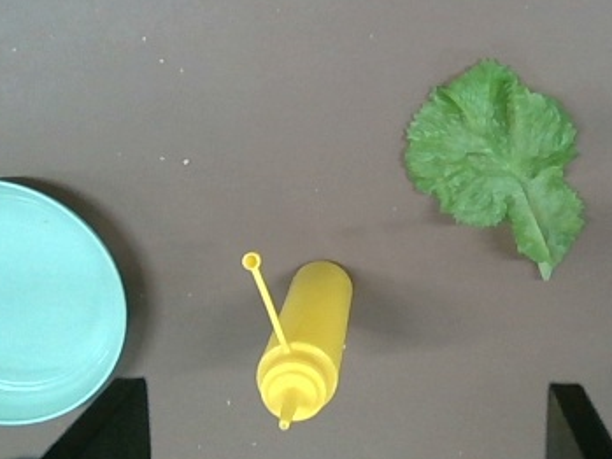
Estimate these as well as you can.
Question: How close are the fingertips to the yellow plastic squeeze bottle near (298, 368), distance-wise, in m?
Answer: Approximately 0.234 m.

Question: How far apart are the jaw tips and the lettuce leaf near (490, 141), in m?
Answer: Approximately 0.349 m.

